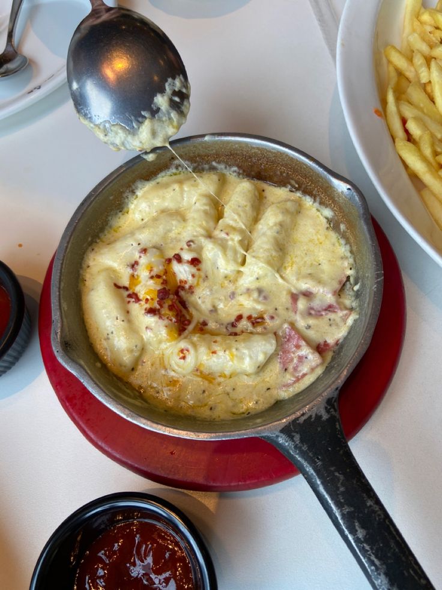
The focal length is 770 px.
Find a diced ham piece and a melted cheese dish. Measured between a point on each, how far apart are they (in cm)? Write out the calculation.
Diced ham piece: at (296, 356), depth ≈ 35.7 cm
Melted cheese dish: at (218, 295), depth ≈ 38.0 cm
Gap in the image plane ≈ 4.6 cm
Depth gap = 38.0 − 35.7 = 2.3 cm
Total distance = √(gap in the image plane² + depth gap²) = √(4.6² + 2.3²) = 5.1 cm
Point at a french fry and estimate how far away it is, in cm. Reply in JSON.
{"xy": [394, 116], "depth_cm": 38.9}
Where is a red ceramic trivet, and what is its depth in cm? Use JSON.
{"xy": [227, 453], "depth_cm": 35.7}
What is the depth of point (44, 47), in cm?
47.2
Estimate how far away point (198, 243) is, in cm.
38.4
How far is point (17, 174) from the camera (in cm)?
45.0
